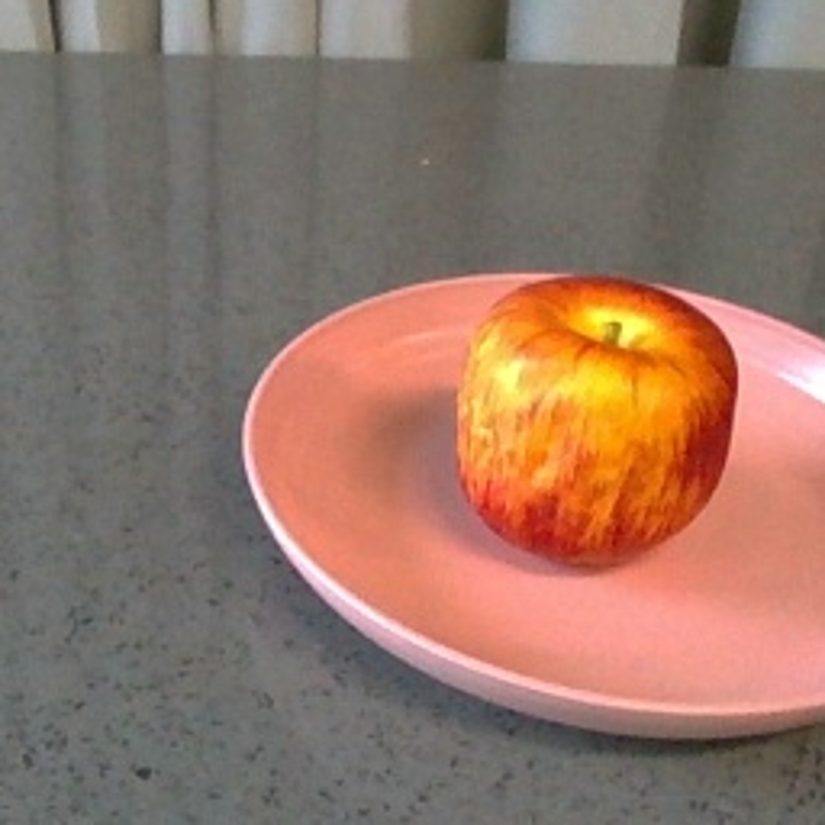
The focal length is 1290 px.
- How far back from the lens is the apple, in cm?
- 29.8 cm
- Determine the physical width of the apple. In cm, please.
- 6.6 cm
